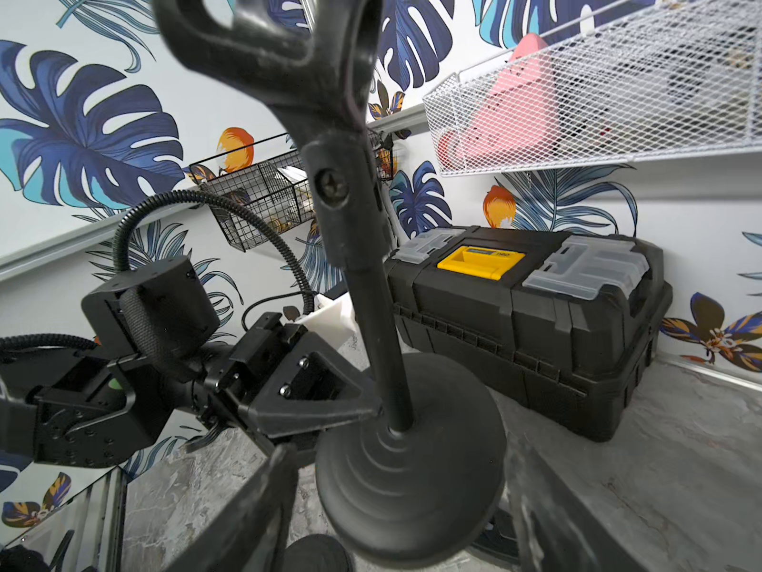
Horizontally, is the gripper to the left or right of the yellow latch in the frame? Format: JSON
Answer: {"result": "left"}
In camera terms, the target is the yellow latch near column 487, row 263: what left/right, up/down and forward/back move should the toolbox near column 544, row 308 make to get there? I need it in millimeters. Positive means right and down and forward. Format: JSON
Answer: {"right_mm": -34, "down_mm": -53, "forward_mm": 118}
